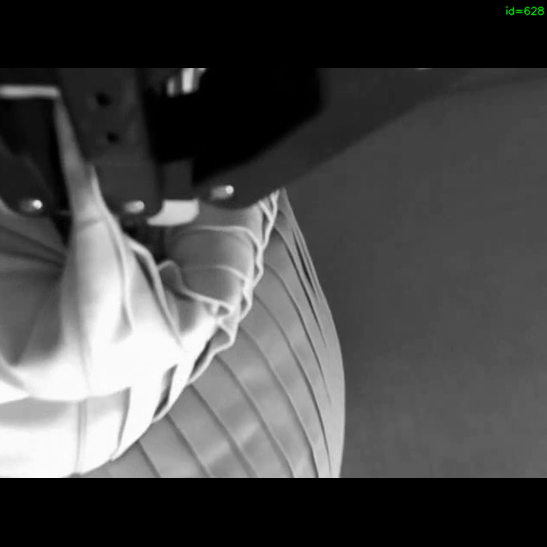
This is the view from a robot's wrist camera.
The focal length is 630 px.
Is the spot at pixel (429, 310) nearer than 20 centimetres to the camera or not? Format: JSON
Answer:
{"answer": false}
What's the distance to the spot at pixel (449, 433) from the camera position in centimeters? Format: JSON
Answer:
{"answer_cm": 28.7}
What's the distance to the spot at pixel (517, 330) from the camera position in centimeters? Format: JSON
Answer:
{"answer_cm": 30.4}
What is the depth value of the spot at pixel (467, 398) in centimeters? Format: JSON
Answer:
{"answer_cm": 29.3}
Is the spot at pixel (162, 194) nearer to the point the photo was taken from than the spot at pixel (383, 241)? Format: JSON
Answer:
{"answer": true}
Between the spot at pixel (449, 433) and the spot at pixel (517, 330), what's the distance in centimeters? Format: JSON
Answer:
{"answer_cm": 6.0}
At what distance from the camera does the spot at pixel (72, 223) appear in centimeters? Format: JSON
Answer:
{"answer_cm": 13.2}
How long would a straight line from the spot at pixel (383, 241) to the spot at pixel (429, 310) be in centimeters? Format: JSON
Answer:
{"answer_cm": 5.5}
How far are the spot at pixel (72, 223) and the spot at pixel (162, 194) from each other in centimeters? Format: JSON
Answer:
{"answer_cm": 2.2}
